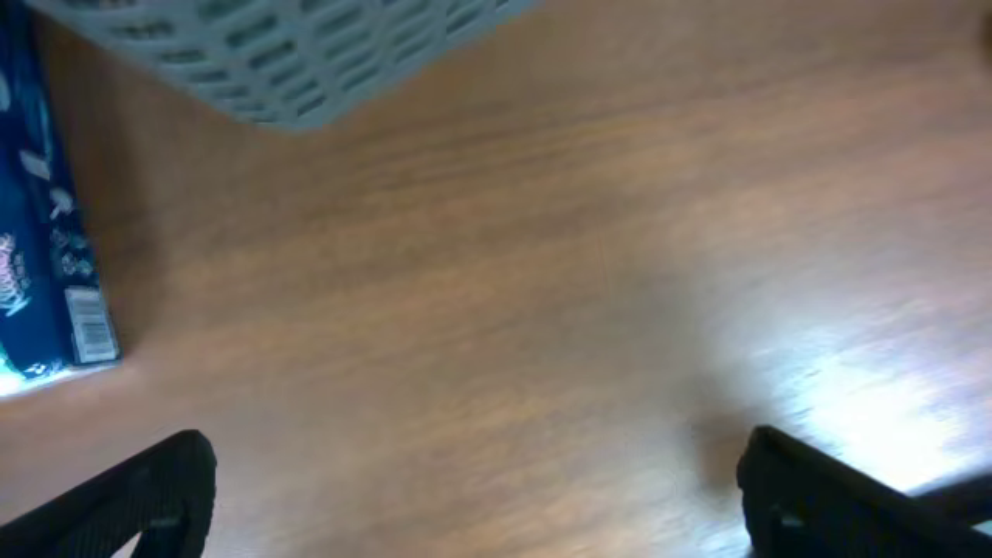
Q1. In the photo, does the tissue box located at column 56, row 330 appear to the left of the hand? (yes/no)
A1. yes

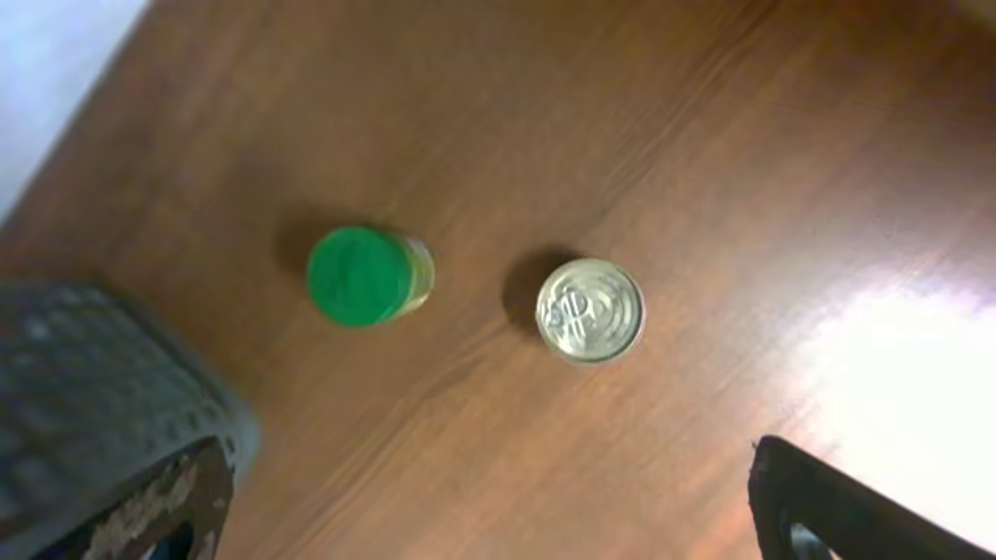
Q2. In the photo, does the small tin can located at column 589, row 304 appear to the left of the hand? (yes/no)
A2. no

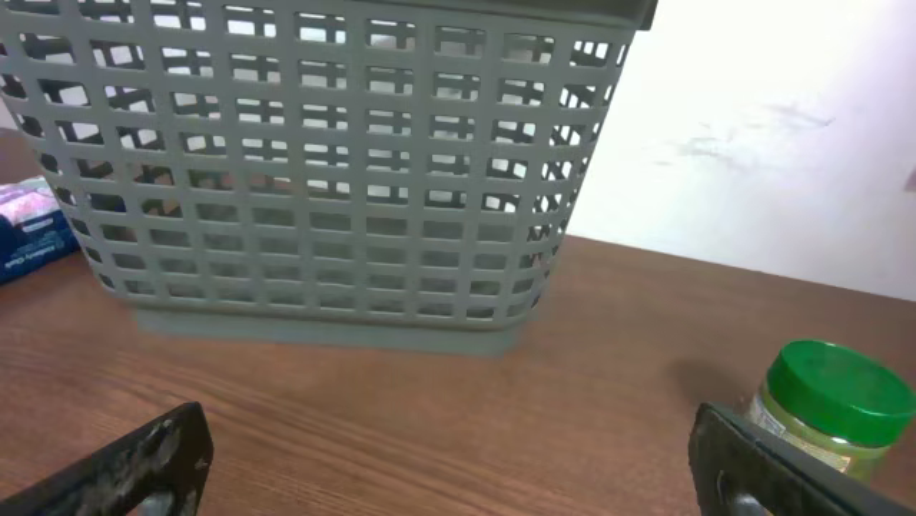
Q3. In the photo, does the green-lidded jar located at column 835, row 402 appear to the left of the hand? (yes/no)
A3. no

